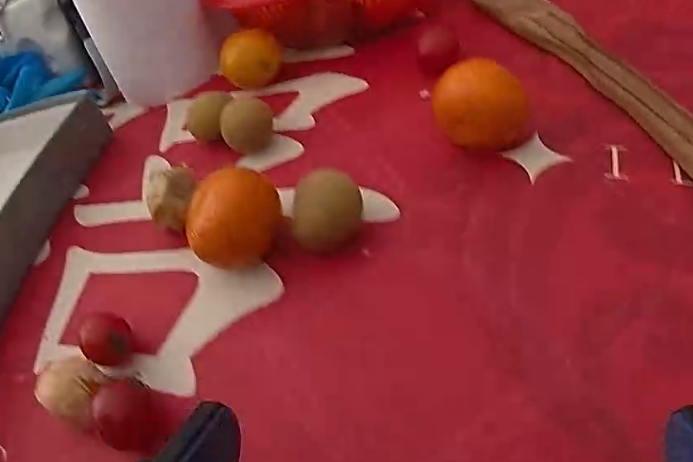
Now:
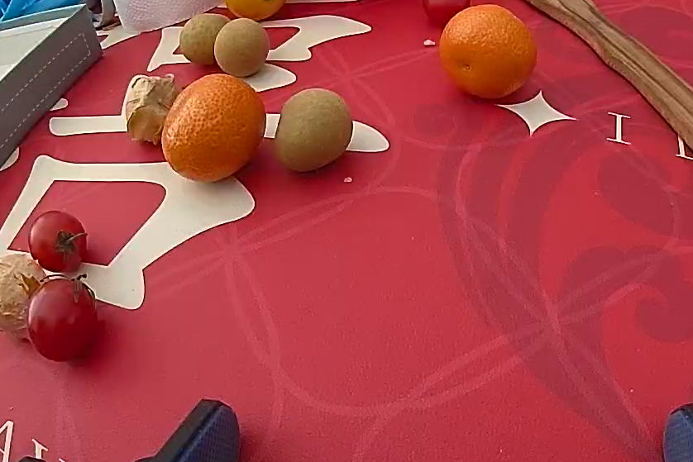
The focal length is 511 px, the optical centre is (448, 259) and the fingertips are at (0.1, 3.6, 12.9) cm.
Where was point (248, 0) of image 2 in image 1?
[245, 71]
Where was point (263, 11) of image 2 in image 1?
[261, 79]
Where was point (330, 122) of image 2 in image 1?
[342, 205]
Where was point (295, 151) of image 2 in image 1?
[313, 236]
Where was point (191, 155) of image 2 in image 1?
[217, 250]
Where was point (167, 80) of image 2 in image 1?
[182, 171]
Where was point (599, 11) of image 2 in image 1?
[587, 35]
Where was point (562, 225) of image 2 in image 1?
[568, 272]
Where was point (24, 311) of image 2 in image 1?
[88, 409]
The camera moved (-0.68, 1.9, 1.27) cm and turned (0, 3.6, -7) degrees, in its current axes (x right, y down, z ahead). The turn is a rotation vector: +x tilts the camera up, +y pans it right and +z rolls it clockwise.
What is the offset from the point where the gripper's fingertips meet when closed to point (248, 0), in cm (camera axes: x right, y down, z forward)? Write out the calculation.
Same point in image 1: (245, 71)
Lens distortion: too large to triangulate
Estimated depth: about 22.0 cm
Right of the camera: about -10.1 cm
Down from the camera: about -13.1 cm
Offset = (right, down, depth) - fingertips = (-10.1, -13.1, 22.0) - (0.1, 3.6, 12.9) = (-10.2, -16.7, 9.1) cm
Between the fingers? no
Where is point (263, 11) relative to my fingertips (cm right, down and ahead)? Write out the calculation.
Same point in image 1: (261, 79)
Lens distortion: too large to triangulate
Estimated depth: about 22.8 cm
Right of the camera: about -9.5 cm
Down from the camera: about -12.8 cm
Offset = (right, down, depth) - fingertips = (-9.5, -12.8, 22.8) - (0.1, 3.6, 12.9) = (-9.6, -16.4, 9.9) cm
Between the fingers? no
